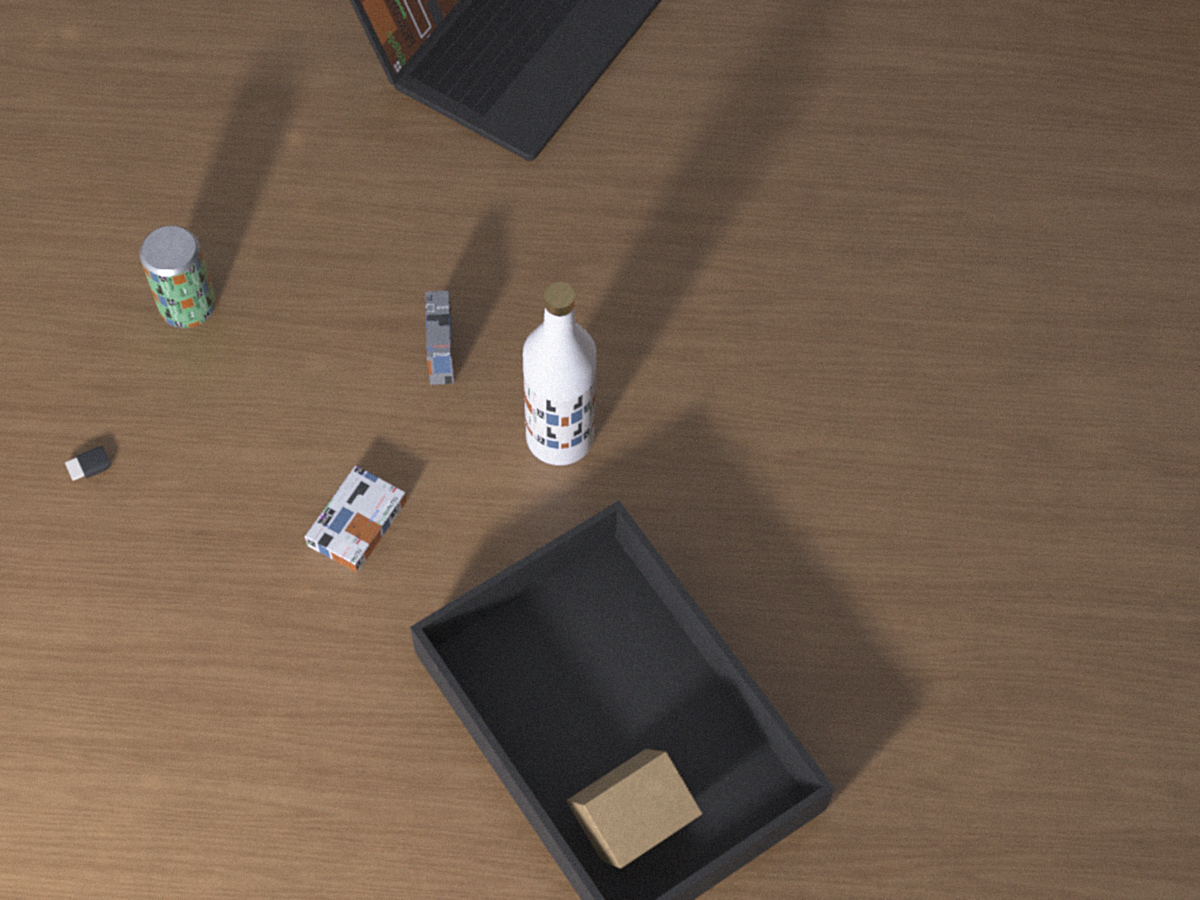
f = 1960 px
Input: Is the plug seen at (89, 463) in excess of 1 metre from the lens? (yes/no)
Output: Yes
Input: Estimate the true distance between the box seen at (356, 519) and the plug seen at (89, 463). Tell me briefly.
Output: Estimated: 0.31 metres.
Input: Can you tell how far the box seen at (356, 519) is from the camera? Answer in a sentence.
Output: The depth is 2.12 metres.
Input: whats closer to the camera the spot at (787, 65) or the spot at (925, 860)
Tell me briefly.
Output: Going with the spot at (925, 860).
Input: Checking: how far is the spot at (214, 673) from the spot at (919, 490)? Answer in a sentence.
Output: I get 0.79 metres.
Input: What depth does the camera see the spot at (450, 314) at? Answer in a sentence.
Output: That's 2.23 metres.
Input: Find the distance between the spot at (450, 314) and the spot at (657, 150). Tell me briefly.
Output: Roughly 0.35 metres.
Input: How far back from the spot at (214, 673) is the spot at (657, 150) along the optical axis? Answer in a sentence.
Output: My estimate is 0.31 metres.
